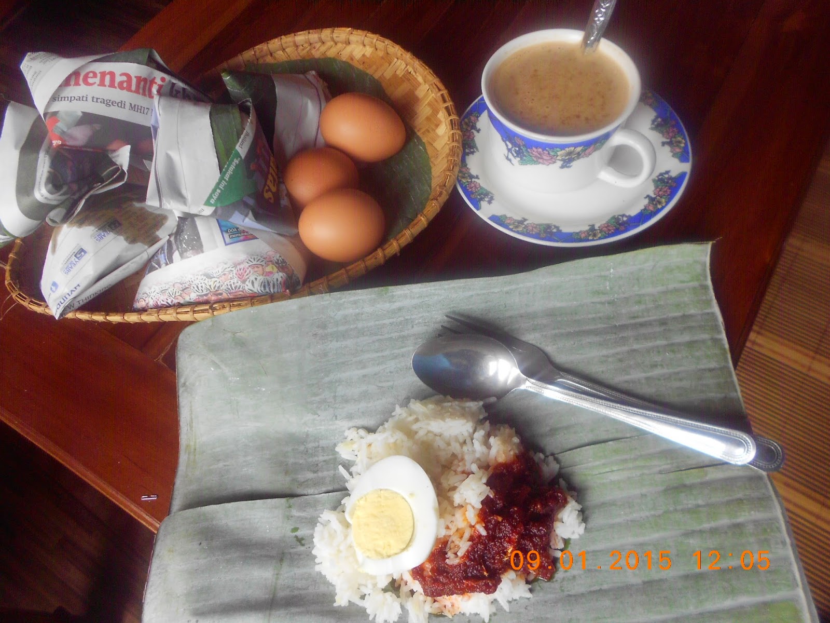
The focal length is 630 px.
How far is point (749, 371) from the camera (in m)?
0.52
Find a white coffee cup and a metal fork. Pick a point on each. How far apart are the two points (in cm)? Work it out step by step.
White coffee cup: at (568, 150), depth ≈ 35.0 cm
Metal fork: at (552, 374), depth ≈ 35.7 cm
Difference in the image plane ≈ 12.4 cm
Depth difference = 35.7 - 35.0 = 0.7 cm
Distance = √(difference in the image plane² + depth difference²) = √(12.4² + 0.7²) = 12.4 cm
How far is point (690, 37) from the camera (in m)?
0.44
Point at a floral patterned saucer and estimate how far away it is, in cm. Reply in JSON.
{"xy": [587, 202], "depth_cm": 38.7}
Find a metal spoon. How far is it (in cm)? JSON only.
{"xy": [504, 378], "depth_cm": 36.0}
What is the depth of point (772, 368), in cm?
51.3
